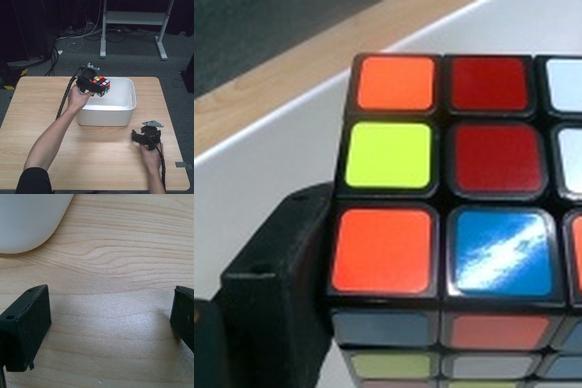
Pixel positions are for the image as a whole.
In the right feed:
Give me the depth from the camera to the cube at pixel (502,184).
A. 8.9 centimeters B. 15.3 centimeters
A
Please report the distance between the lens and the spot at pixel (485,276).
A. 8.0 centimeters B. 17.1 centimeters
A
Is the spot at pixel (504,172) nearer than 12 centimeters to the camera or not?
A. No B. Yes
B
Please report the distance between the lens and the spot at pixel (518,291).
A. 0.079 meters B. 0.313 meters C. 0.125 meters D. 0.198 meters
A
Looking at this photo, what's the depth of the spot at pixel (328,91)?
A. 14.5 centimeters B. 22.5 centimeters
A
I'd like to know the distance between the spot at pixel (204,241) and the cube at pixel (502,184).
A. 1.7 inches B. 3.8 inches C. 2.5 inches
B
